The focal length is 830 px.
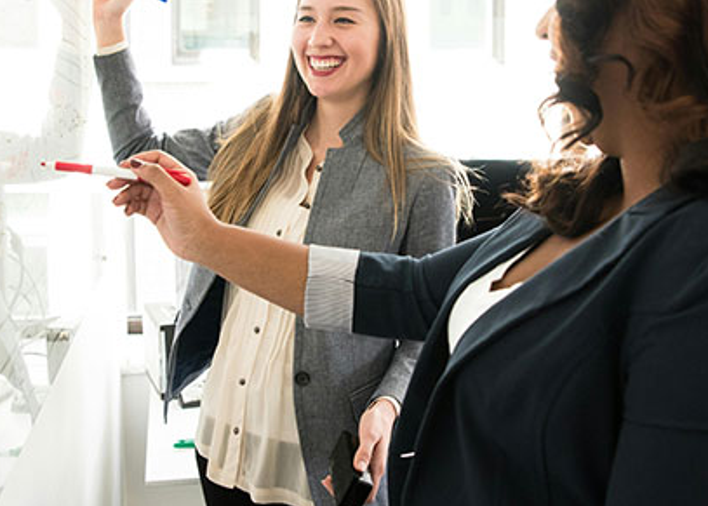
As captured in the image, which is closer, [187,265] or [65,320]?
[65,320]

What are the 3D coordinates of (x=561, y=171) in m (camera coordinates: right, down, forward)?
(0.25, -0.10, 1.00)

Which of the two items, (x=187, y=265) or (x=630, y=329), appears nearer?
(x=630, y=329)

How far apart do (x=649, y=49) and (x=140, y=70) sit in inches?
78.8

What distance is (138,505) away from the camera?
2.38 meters

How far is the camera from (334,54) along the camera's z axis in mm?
1490

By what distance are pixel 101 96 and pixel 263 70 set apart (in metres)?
0.99

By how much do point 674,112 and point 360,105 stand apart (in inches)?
36.0

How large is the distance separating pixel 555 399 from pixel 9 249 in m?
0.54

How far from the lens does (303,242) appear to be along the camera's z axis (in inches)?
57.1

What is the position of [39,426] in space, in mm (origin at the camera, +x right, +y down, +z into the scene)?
(-405, 223, 1073)

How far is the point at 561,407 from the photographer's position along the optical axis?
0.70 metres

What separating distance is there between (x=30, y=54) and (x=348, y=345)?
0.72m

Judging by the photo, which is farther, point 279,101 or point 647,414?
point 279,101

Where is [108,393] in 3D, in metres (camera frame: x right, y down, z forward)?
(-0.61, 0.35, 2.06)

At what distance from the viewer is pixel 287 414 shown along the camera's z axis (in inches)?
56.9

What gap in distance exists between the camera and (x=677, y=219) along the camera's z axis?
0.65 metres

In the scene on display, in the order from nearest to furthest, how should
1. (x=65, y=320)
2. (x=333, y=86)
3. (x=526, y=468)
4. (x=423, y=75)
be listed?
(x=526, y=468), (x=65, y=320), (x=333, y=86), (x=423, y=75)

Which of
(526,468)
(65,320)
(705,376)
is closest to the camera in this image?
(705,376)

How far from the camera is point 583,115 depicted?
79 centimetres

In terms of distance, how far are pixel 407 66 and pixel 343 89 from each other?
142 mm

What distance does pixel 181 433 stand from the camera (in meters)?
2.17

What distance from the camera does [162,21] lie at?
2.45 meters
